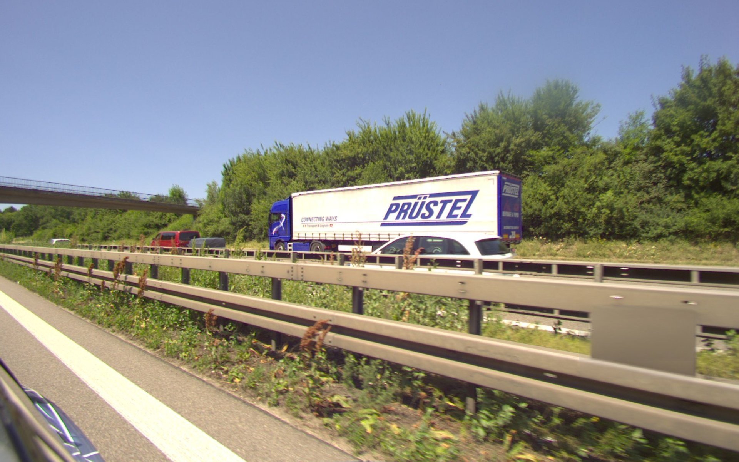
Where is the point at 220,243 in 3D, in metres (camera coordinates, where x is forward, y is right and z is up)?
(22.89, -8.53, -0.81)

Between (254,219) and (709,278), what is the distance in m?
44.3

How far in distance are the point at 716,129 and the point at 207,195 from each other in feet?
181

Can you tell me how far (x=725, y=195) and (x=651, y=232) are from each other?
3.64 meters

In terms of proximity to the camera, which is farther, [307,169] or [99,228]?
[99,228]

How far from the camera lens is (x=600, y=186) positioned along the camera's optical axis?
2313cm

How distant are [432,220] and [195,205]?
52.6m

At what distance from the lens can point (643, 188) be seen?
22.3m

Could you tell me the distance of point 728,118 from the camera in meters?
19.6

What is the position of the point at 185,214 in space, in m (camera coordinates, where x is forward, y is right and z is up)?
(61.11, -28.38, 2.35)

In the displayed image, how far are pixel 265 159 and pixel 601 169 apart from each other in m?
38.0

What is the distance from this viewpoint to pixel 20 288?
37.4ft

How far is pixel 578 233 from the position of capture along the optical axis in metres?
6.57

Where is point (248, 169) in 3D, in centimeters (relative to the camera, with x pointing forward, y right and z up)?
(4943, -1480, 758)

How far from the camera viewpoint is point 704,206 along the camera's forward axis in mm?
19904

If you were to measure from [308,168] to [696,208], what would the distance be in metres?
33.8

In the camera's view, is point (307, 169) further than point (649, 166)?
Yes

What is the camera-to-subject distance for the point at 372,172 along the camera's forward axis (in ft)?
113

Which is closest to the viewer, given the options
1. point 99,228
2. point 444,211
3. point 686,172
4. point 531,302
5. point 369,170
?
point 531,302

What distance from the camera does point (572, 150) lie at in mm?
25718

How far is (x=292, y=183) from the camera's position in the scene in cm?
4295

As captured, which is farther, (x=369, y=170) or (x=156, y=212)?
(x=156, y=212)

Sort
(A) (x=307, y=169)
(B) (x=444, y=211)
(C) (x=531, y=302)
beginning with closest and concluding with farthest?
(C) (x=531, y=302), (B) (x=444, y=211), (A) (x=307, y=169)
